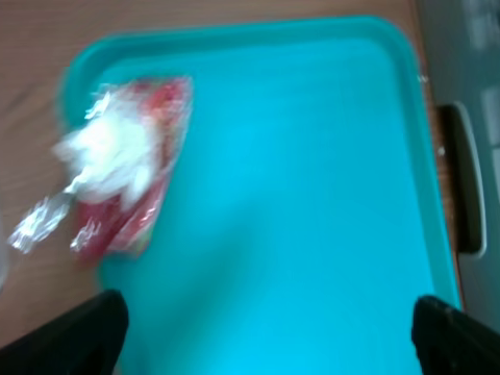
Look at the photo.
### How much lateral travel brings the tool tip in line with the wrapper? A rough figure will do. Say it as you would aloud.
Left: ten centimetres

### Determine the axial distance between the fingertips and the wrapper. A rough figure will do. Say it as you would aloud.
Fifteen centimetres

